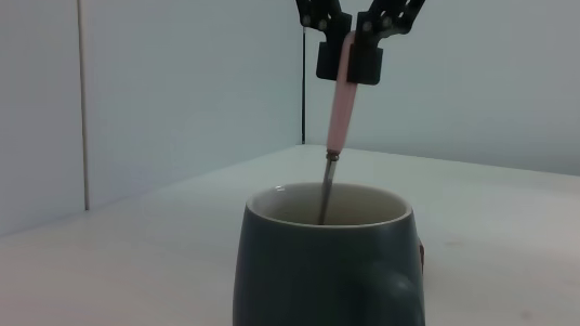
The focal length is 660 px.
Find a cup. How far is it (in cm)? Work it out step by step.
Pixel: (328, 296)
Endpoints: (236, 276), (421, 276)
Size in pixels = 421 - 236 = 185 px
True size ≈ 8.2 cm
Distance = focal length * true size / size in pixels = 660 * 8.2 / 185 = 29.3 cm
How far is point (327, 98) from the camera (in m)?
0.95
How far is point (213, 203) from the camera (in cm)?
65.0
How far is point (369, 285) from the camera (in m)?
0.26
